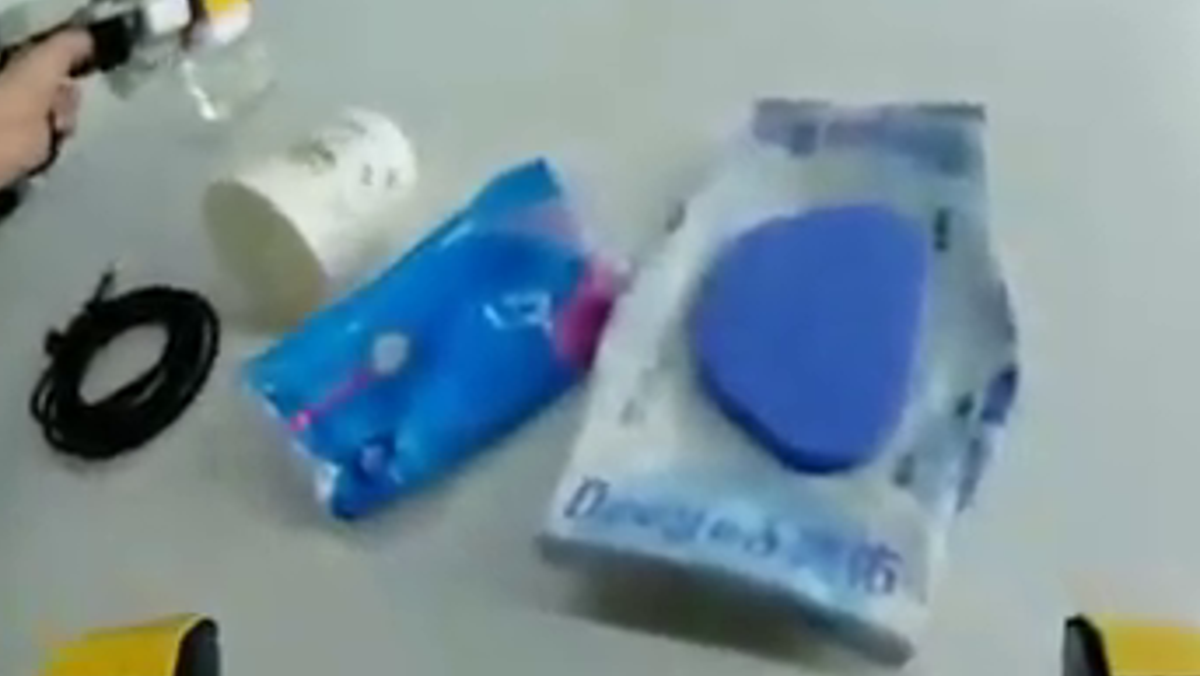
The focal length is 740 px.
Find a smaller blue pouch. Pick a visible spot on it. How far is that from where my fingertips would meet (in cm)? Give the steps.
Where the fingertips would meet: at (695, 606), depth ≈ 12.8 cm
Smaller blue pouch: at (428, 341), depth ≈ 24.0 cm
Forward = object depth - fingertip depth = 24.0 - 12.8 = 11.2 cm
Right of the fingertips ≈ -8.0 cm
Down from the fingertips ≈ -4.3 cm
Distance = √(forward² + right² + down²) = √(11.2² + (-8.0)² + (-4.3)²) = 14.4 cm
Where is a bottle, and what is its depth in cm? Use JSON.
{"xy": [215, 12], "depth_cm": 37.6}
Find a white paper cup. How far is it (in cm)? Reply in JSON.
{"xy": [313, 208], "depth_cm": 27.3}
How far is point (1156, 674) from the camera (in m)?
0.073
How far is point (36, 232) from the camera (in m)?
0.442
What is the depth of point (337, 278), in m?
0.283
